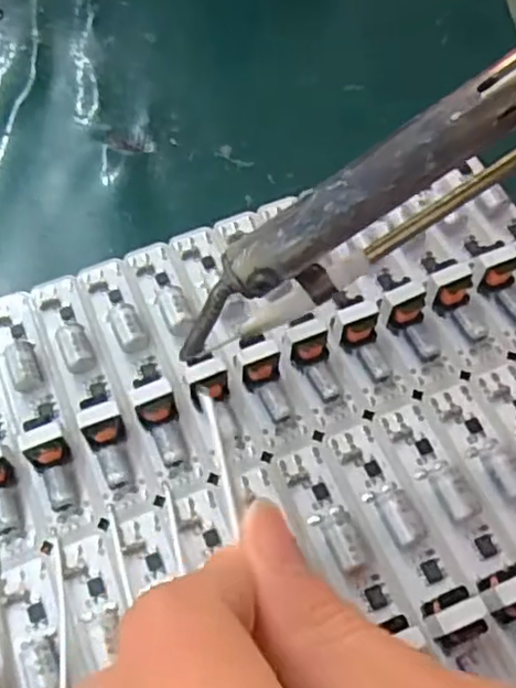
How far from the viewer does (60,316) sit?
21.0cm

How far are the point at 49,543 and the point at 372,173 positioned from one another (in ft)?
0.39

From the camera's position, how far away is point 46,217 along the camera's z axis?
22.9 centimetres

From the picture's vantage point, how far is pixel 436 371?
0.677 feet

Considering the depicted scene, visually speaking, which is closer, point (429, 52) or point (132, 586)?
point (132, 586)

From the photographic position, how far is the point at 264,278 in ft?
0.51

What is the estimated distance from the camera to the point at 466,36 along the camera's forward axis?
0.27 m

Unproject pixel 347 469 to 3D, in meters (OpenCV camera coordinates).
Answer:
(0.023, 0.032, 0.193)

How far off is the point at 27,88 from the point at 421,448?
187mm

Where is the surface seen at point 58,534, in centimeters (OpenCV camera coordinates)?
(-5.1, 4.8, 18.3)

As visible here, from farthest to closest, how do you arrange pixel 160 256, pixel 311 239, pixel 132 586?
1. pixel 160 256
2. pixel 132 586
3. pixel 311 239

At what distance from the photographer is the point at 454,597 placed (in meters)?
0.17

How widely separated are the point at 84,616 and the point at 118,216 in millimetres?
121

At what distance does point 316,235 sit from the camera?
15.1 centimetres

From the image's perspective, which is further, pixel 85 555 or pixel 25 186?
pixel 25 186

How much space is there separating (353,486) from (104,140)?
5.68 inches

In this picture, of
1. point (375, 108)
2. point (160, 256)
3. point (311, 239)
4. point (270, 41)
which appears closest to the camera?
point (311, 239)

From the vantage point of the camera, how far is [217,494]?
7.43 inches

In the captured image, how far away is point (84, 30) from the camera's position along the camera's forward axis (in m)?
0.28

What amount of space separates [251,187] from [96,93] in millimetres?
72

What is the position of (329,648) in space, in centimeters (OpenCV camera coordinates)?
(1.1, 5.0, 12.4)

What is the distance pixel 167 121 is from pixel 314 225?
12.2 centimetres

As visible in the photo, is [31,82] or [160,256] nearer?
[160,256]
